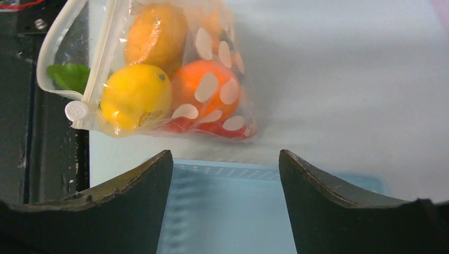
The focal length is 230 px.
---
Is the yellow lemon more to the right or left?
left
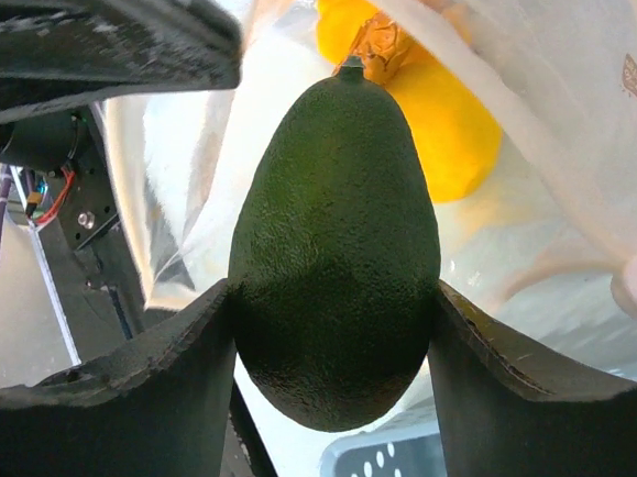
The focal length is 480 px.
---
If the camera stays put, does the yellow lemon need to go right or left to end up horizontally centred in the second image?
left
